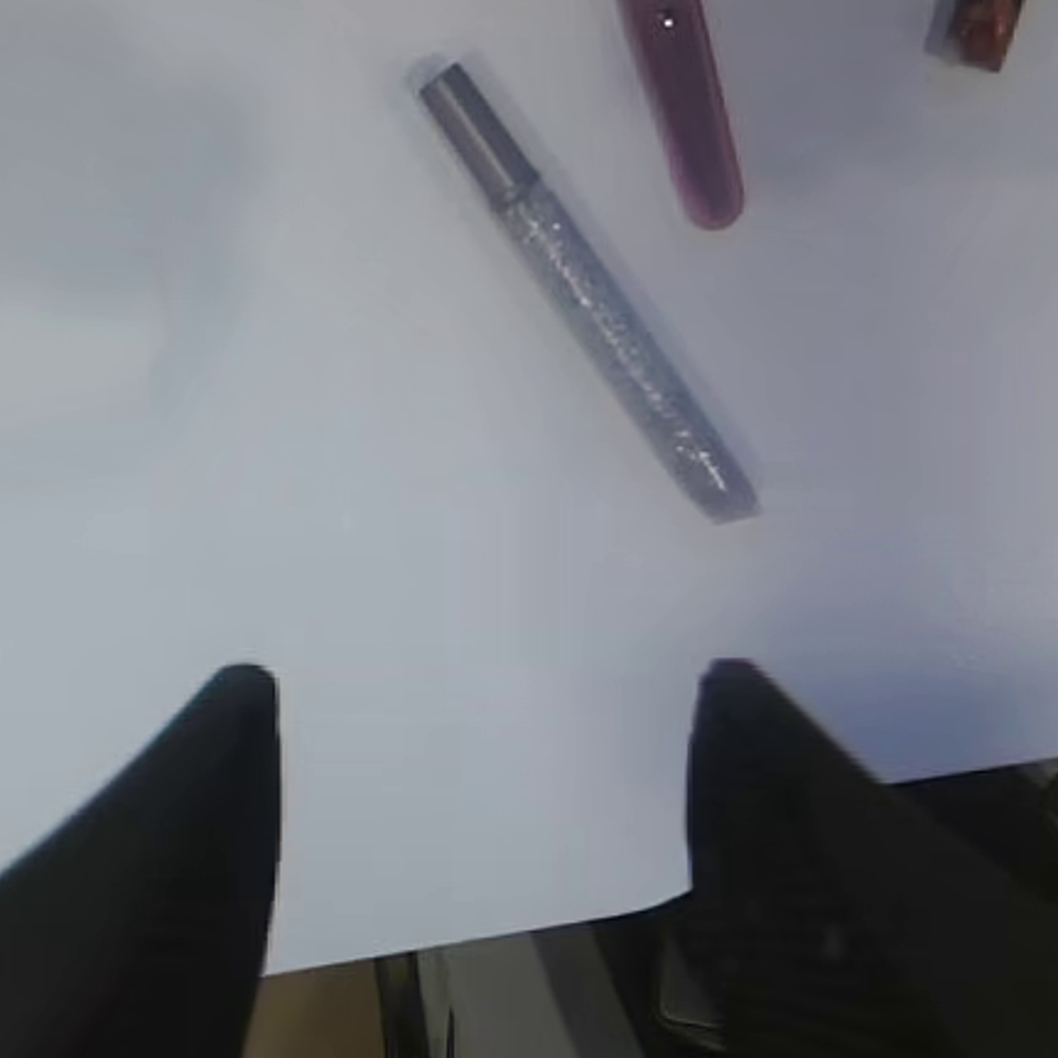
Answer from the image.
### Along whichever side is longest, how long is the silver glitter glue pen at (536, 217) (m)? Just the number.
0.127

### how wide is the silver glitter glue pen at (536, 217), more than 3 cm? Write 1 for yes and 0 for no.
0

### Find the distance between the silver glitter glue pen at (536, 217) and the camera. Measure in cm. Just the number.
27.9

